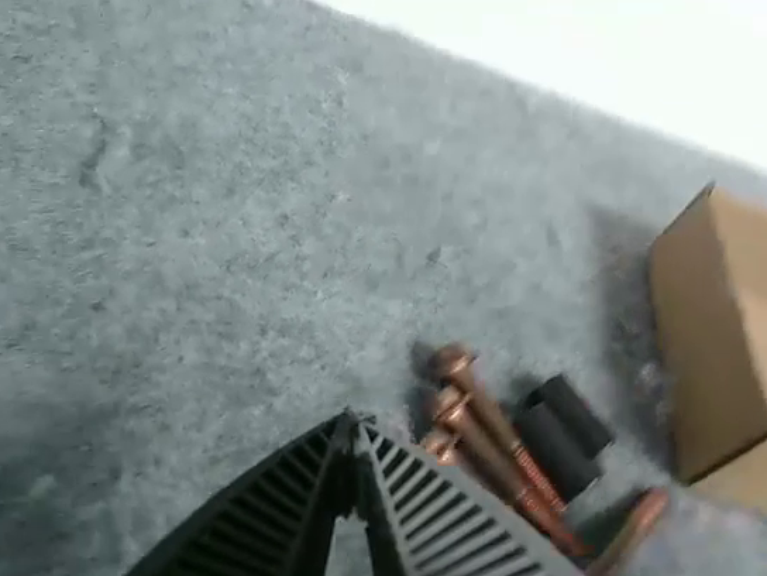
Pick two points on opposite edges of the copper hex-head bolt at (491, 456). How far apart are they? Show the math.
Actual size ≈ 6.6 cm
Endpoints: (438, 392), (574, 555)
Size in the image = √((574 - 438)² + (555 - 392)²) = 212 px
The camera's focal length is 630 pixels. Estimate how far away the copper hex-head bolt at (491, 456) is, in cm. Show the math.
Distance = focal length × actual size / size in the image = 630 × 6.6 / 212 = 19.6 cm
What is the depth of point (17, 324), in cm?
18.8
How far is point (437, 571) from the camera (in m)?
0.088
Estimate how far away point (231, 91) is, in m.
0.290
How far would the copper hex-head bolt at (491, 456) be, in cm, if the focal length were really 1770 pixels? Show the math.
Distance = focal length × actual size / size in the image = 1770 × 6.6 / 212 = 55.1 cm
